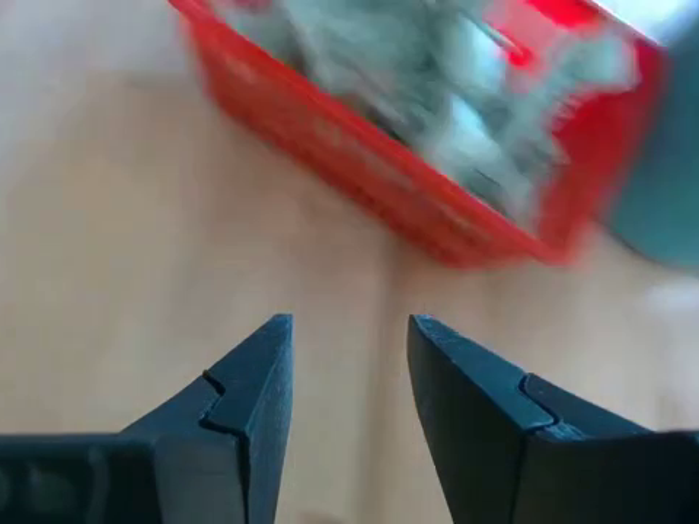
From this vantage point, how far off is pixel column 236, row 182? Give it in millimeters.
About 181 mm.

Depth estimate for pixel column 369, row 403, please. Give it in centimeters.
Approximately 16.5 cm.

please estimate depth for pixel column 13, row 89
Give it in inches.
It's 6.7 in away.

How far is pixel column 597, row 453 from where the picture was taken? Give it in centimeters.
It's about 5.1 cm away.

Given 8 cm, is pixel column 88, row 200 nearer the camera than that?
No.

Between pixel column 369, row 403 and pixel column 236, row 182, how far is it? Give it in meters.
0.096 m or so.

